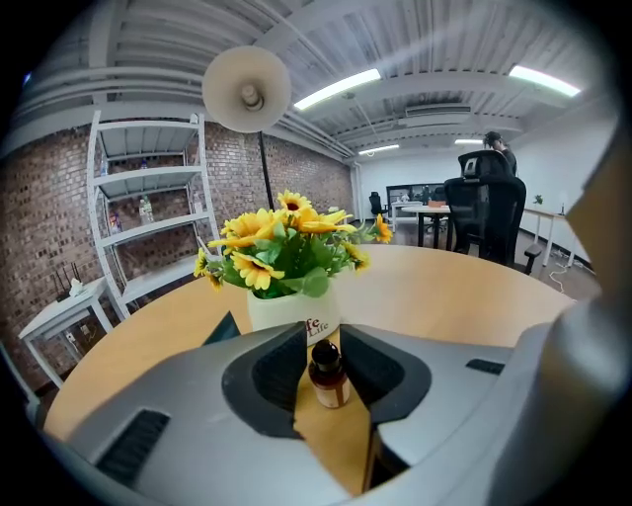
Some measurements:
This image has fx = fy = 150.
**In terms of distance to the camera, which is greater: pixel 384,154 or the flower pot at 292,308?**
Pixel 384,154.

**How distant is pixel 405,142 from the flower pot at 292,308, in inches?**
Around 230.1 inches.

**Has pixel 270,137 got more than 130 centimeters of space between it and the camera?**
Yep.

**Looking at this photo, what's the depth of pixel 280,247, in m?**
Around 0.126 meters.

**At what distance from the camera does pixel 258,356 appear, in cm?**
Around 6.4 centimeters.

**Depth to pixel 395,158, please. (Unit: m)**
Around 4.358 meters.

